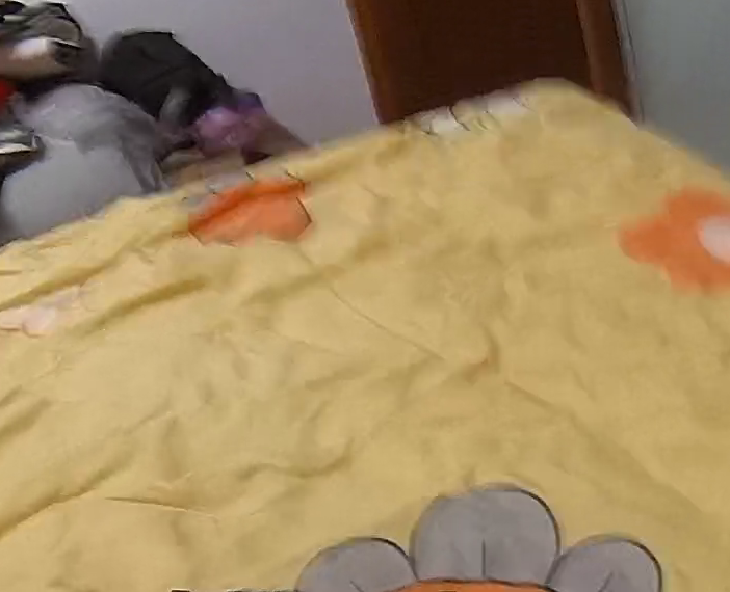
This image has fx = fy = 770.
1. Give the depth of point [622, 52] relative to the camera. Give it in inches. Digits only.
49.7
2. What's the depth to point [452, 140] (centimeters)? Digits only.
51.7
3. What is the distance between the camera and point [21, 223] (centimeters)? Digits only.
175.6
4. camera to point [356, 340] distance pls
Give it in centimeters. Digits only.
31.5
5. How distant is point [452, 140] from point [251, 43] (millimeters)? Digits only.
1885
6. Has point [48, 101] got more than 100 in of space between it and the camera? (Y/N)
N.
